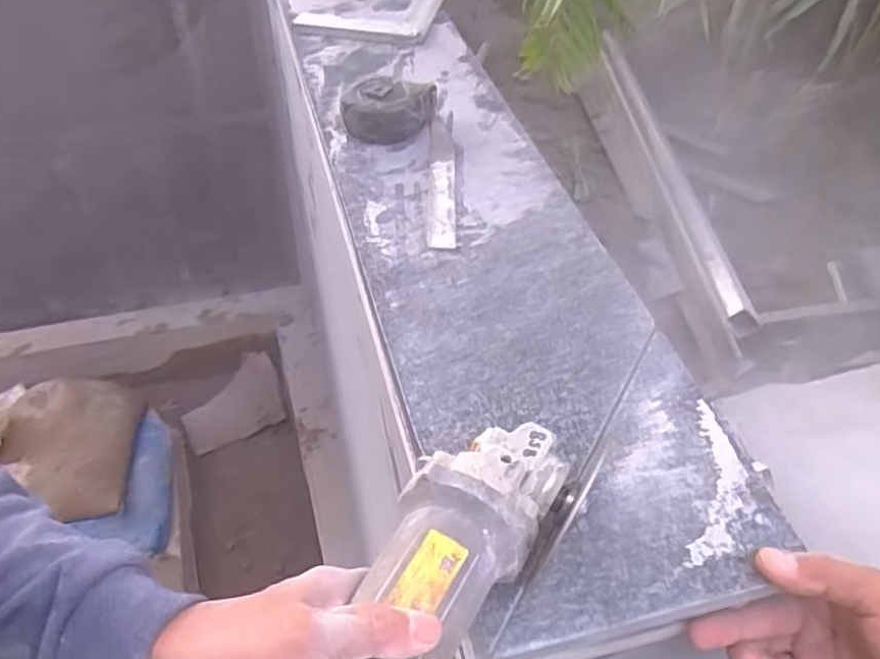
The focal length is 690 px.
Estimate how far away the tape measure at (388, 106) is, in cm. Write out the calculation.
Edge pixels: (339, 109), (435, 109)
Actual size ≈ 9.7 cm
Size in the image = 435 - 339 = 96 px
Distance = focal length × actual size / size in the image = 690 × 9.7 / 96 = 69.7 cm
